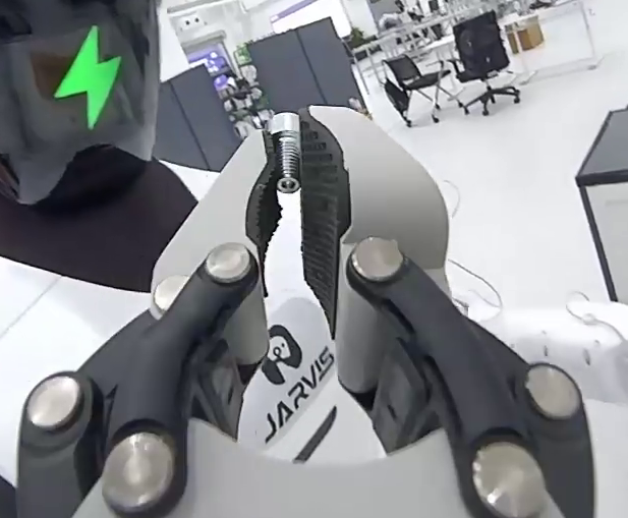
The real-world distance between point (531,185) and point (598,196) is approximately 247.7 cm.
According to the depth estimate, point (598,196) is 90.5 cm from the camera.
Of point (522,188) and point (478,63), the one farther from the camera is point (478,63).
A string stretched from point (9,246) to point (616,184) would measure 94.0 cm.
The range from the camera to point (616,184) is 87.4 cm.
